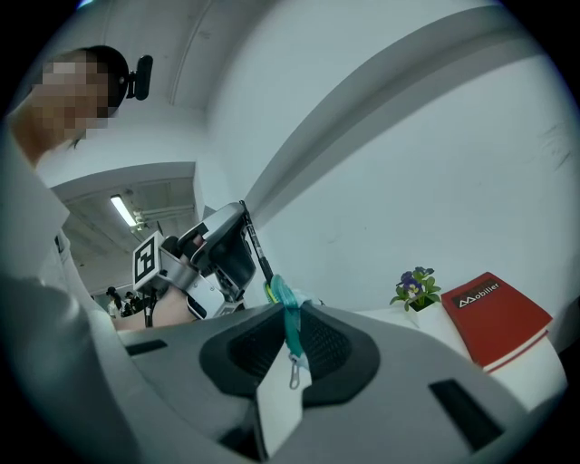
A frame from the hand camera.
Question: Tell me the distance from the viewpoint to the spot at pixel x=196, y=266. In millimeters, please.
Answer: 160 millimeters

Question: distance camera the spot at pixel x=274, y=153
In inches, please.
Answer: 21.5 inches

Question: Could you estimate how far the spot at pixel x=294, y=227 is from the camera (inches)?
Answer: 30.9 inches

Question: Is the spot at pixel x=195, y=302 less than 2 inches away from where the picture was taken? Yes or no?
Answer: no

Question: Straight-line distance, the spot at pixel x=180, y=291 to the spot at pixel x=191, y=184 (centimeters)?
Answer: 324.7 centimeters

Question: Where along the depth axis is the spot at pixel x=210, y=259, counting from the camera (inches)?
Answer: 7.2 inches

